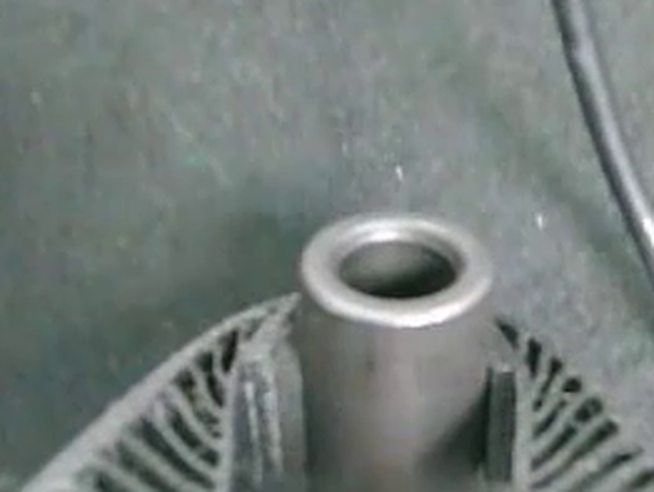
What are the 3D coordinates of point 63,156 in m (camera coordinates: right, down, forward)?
(-0.037, -0.013, 0.165)

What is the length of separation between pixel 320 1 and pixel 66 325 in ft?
0.19

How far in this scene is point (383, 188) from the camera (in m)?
0.15

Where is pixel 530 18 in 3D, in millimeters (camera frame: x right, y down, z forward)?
(29, -32, 157)

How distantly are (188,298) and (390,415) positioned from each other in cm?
5.0

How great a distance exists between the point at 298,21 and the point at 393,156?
0.085 feet

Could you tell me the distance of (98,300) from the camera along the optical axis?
0.518 ft

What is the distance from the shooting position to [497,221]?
0.490 ft

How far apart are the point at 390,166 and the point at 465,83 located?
0.02 meters

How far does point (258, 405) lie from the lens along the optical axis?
0.382 feet

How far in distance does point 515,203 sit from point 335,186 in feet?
0.08

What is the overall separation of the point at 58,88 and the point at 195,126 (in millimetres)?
22

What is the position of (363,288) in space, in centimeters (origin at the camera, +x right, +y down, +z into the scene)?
(0.4, 0.5, 12.2)

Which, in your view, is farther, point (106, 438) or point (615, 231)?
point (615, 231)

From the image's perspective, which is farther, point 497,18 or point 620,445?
point 497,18

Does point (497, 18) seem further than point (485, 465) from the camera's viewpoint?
Yes

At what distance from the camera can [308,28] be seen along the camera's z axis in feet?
0.54

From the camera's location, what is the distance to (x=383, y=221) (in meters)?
0.12

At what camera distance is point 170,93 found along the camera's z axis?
0.17m

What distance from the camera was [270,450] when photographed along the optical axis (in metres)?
0.12

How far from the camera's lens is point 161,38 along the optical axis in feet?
0.55
